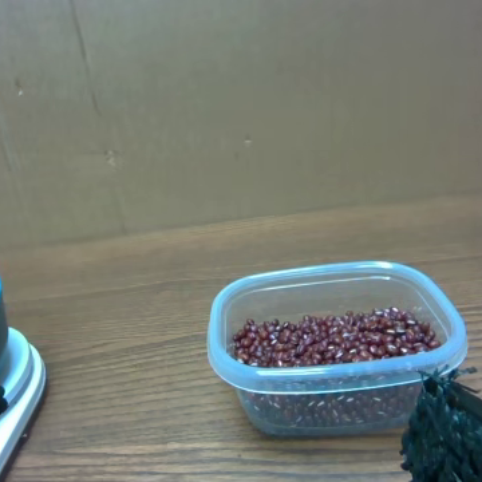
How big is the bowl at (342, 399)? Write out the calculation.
Actual span ≈ 15.2 cm
Edge pixels: (210, 361), (466, 337)
Span in the image = √((466 - 210)² + (361 - 337)²) = 257 px
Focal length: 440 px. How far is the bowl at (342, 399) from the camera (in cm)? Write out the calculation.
Depth = focal length · actual span / span in the image = 440 · 15.2 / 257 = 26.0 cm
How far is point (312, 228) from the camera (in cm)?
57.3
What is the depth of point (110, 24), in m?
0.54
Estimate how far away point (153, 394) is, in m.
0.35
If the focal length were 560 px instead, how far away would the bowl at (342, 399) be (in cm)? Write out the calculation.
Depth = focal length · actual span / span in the image = 560 · 15.2 / 257 = 33.1 cm
